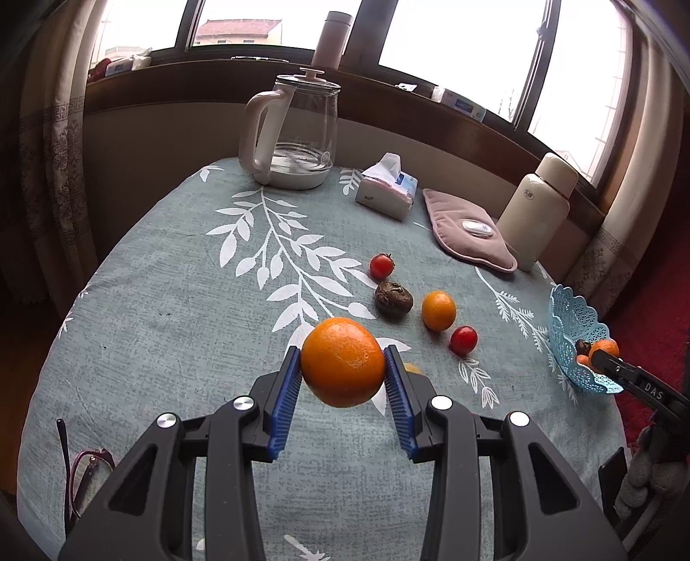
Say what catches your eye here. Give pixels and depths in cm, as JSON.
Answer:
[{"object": "brown shrivelled fruit", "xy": [393, 299], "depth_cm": 26.2}, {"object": "pink padded warmer", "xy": [465, 233], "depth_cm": 41.9}, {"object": "orange", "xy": [343, 362], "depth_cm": 10.4}, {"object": "small yellow-orange citrus", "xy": [438, 310], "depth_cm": 25.7}, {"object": "grey-green tablecloth", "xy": [173, 302], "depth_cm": 20.3}, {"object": "tissue pack", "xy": [385, 185], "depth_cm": 41.3}]

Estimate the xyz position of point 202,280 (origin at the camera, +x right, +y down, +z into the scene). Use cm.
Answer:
(-13.4, -0.4, 23.1)

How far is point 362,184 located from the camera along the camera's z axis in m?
0.422

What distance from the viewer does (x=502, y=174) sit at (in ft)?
1.998

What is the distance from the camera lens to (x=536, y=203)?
39.1 cm

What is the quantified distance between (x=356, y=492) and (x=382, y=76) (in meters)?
0.842

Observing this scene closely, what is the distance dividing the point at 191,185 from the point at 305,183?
0.624ft

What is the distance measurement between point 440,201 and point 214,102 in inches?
22.92

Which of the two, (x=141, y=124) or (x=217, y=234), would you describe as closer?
(x=217, y=234)

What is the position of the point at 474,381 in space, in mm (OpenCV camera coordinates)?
(134, 98, 233)

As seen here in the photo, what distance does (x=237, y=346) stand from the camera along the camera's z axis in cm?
19.8

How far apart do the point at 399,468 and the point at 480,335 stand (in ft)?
0.635

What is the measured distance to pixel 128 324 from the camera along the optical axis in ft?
0.554

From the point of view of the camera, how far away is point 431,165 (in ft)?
1.998

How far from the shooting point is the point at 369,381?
0.104m

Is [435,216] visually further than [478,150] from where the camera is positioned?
No

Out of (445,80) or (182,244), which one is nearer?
(182,244)

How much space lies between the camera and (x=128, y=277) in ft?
0.651
